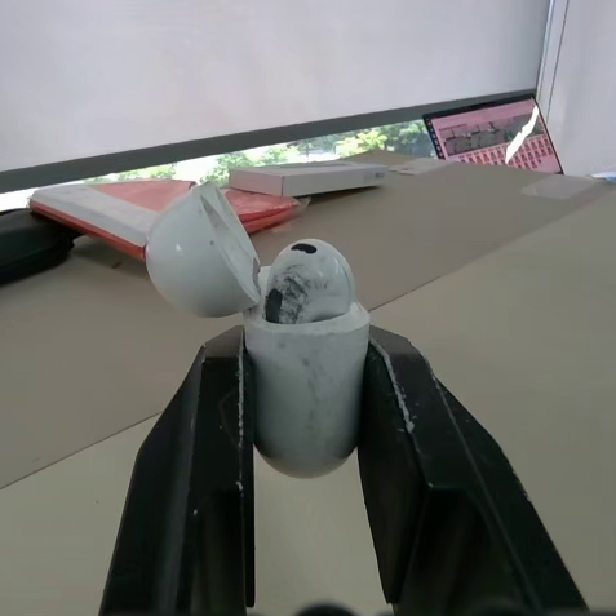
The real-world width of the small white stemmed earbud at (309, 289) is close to 14 mm.
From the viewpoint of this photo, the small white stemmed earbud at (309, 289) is 78 mm away.
